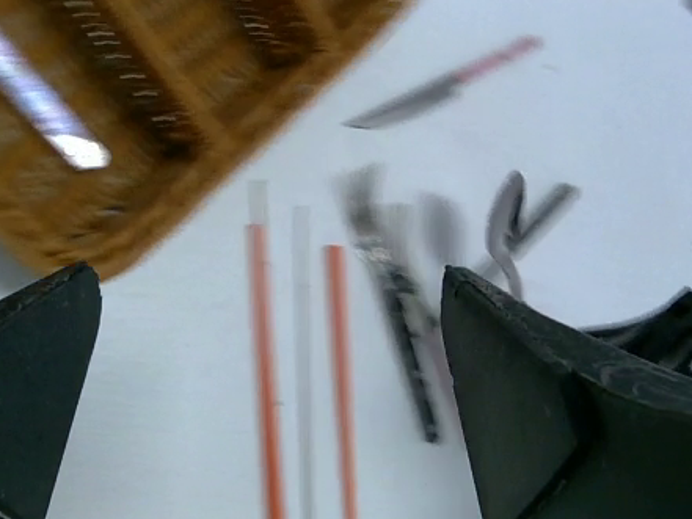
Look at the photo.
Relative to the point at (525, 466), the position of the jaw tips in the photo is higher.
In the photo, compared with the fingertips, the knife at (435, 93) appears higher.
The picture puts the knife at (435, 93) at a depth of 47.1 cm.
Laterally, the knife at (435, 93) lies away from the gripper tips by 11.5 cm to the right.
